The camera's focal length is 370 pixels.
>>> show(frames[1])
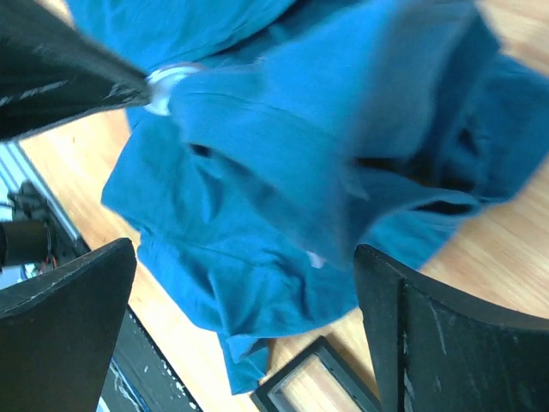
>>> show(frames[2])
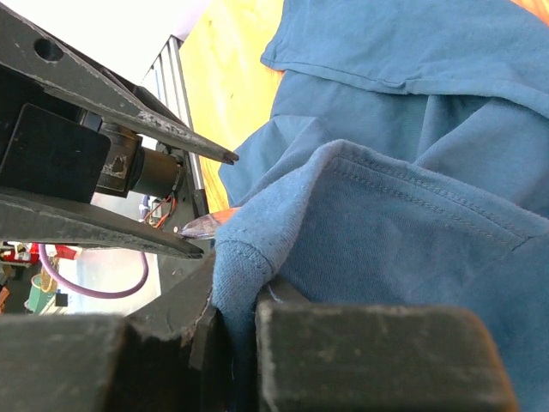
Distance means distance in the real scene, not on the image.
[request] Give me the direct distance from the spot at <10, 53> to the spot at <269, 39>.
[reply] 35.7 cm.
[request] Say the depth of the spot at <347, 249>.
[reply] 13.7 cm.
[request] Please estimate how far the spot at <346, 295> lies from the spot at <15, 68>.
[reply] 14.4 cm.
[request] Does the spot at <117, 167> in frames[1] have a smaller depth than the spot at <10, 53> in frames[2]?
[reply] No.
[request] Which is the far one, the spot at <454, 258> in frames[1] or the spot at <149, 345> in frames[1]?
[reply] The spot at <149, 345> in frames[1].
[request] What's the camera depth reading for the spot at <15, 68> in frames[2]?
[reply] 12.5 cm.
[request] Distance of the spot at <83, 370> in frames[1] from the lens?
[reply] 10.4 cm.
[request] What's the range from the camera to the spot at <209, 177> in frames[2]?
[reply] 46.9 cm.
